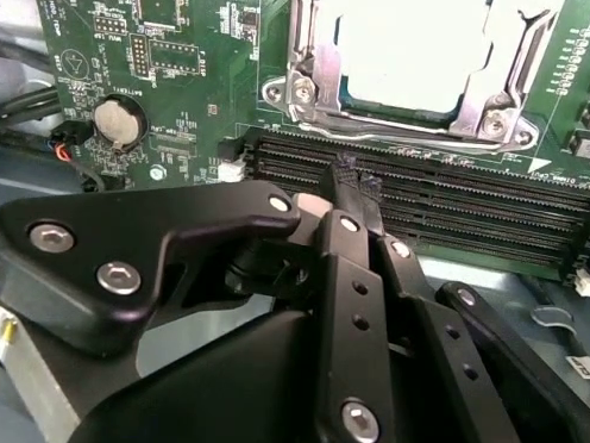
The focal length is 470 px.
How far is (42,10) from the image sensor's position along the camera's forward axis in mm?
185

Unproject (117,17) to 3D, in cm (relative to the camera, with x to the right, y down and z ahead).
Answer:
(-6.7, -7.7, 17.9)

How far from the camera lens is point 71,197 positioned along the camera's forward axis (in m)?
0.083

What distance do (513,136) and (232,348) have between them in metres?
0.139

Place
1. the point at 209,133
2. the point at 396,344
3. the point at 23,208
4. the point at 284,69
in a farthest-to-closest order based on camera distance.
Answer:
the point at 209,133 → the point at 284,69 → the point at 396,344 → the point at 23,208

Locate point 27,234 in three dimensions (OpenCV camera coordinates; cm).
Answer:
(-4.0, 0.2, 7.2)

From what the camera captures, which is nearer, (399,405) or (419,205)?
(399,405)

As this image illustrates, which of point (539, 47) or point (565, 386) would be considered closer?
point (565, 386)

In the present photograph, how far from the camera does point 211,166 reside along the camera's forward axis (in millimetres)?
209

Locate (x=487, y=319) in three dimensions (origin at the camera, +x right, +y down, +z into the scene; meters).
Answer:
(0.046, 0.023, 0.111)

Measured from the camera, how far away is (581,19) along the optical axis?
14.3cm

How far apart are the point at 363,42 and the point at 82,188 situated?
149 millimetres

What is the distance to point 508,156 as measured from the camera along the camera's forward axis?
175 millimetres

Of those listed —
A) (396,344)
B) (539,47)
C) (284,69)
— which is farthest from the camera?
(284,69)

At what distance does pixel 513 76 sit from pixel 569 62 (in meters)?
0.019

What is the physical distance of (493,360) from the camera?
10.2cm

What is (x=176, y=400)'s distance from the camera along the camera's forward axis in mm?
63

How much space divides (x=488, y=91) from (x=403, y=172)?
0.145ft

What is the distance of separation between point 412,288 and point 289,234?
0.102 ft

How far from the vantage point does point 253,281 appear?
0.109 meters

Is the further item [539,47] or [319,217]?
[539,47]

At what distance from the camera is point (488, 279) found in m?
0.204

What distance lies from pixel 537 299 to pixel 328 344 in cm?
15.8
